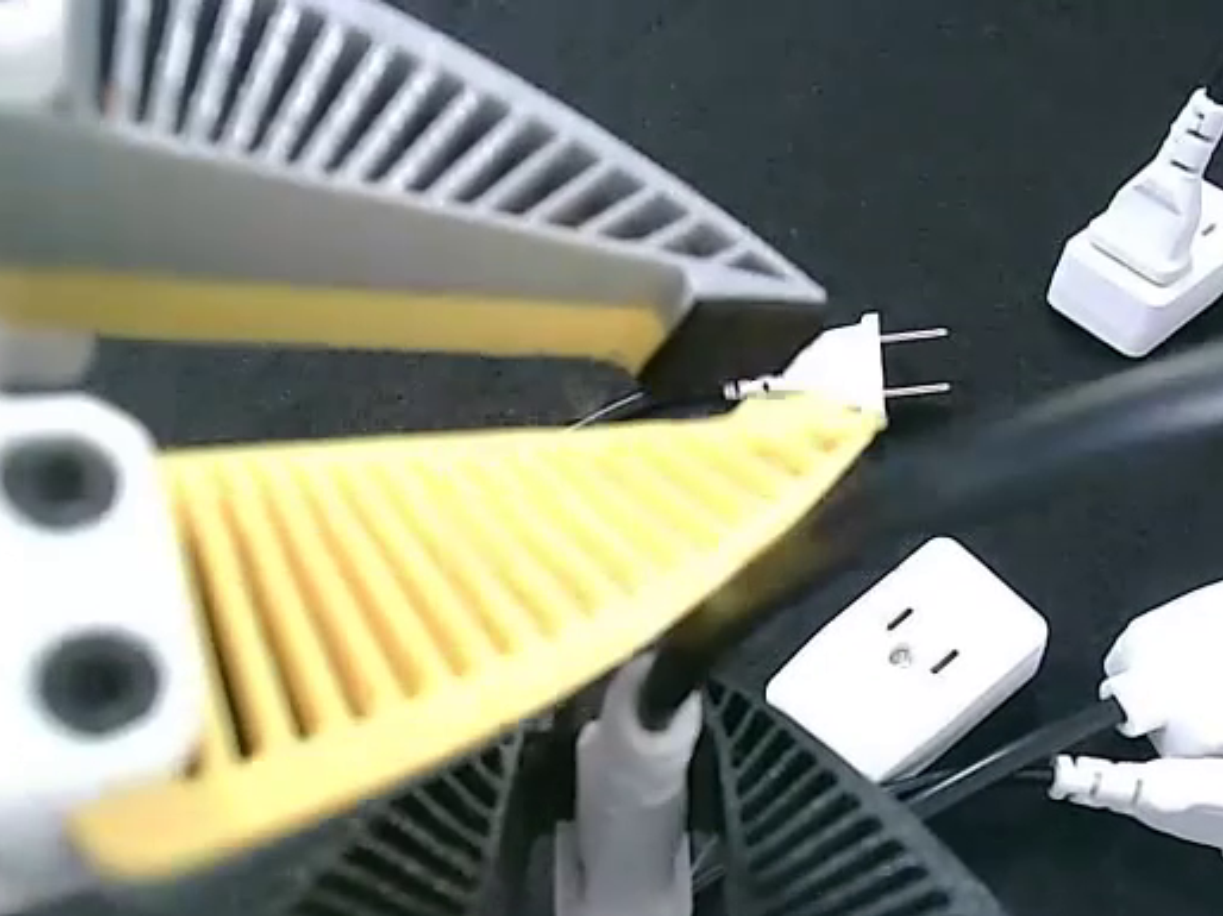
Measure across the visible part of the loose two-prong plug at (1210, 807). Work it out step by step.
Actual span ≈ 1.6 cm
Opposite edges: (1209, 757), (1212, 847)
Apparent span = √((1212 - 1209)² + (847 - 757)²) = 90 px
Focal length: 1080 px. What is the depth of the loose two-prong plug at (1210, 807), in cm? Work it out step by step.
Distance from the camera = focal length × actual span / apparent span = 1080 × 1.6 / 90 = 19.2 cm
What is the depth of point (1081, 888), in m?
0.197
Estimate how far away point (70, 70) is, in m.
0.071
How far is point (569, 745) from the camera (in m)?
0.115
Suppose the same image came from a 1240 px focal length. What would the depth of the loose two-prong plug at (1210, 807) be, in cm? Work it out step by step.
Distance from the camera = focal length × actual span / apparent span = 1240 × 1.6 / 90 = 22.0 cm
